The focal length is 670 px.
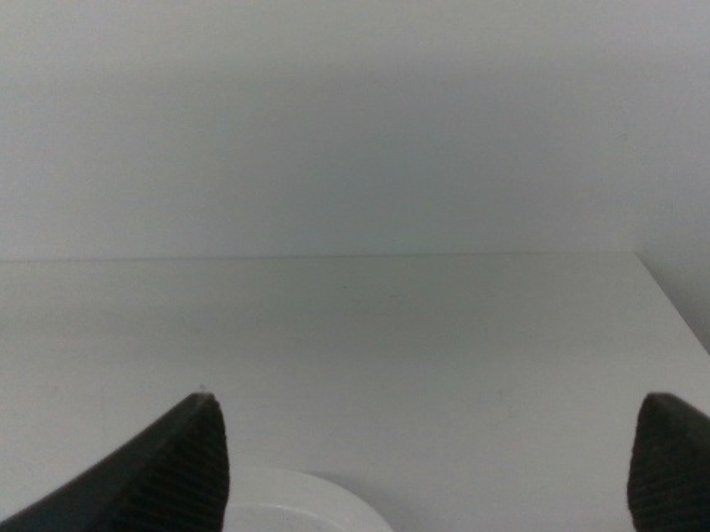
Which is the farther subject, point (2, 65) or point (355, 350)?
point (2, 65)

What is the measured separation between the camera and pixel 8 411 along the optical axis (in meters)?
0.455

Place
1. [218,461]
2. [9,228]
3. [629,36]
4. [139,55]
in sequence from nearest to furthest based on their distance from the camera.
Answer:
[218,461]
[629,36]
[139,55]
[9,228]

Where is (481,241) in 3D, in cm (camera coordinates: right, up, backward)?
(12.5, 2.4, -65.5)

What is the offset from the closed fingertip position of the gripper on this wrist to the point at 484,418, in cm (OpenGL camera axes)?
(7.1, -6.8, -31.4)

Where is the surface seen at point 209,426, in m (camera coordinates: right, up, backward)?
(-0.023, -0.026, -0.109)

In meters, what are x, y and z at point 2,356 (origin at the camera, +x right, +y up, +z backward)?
(-0.262, -0.068, -0.517)

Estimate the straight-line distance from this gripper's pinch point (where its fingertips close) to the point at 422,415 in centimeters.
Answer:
32.8

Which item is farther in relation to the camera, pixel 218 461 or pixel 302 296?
pixel 302 296

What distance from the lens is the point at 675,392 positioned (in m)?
0.444

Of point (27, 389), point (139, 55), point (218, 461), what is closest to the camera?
point (218, 461)

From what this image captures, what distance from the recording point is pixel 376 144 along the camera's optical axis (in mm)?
620

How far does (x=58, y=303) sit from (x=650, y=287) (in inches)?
20.35

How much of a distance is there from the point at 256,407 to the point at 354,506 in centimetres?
12.1

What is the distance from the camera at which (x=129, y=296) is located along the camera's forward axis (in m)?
0.601

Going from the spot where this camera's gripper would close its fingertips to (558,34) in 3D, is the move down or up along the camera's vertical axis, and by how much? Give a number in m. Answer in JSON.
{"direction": "up", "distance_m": 0.230}

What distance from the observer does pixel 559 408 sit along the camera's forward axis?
43.7 centimetres

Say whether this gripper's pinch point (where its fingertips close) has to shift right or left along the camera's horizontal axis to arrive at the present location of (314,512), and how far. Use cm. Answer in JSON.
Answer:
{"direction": "left", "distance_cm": 3.5}

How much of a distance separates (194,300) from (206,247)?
0.103m

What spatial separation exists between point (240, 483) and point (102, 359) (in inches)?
7.52

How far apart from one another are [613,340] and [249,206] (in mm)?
356

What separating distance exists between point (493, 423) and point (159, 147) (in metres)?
0.405

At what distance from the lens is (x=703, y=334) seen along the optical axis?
0.679 meters

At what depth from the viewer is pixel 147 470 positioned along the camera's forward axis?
0.295ft

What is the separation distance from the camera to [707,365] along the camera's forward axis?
0.471 m

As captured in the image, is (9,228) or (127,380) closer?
(127,380)

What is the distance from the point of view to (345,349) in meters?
0.513
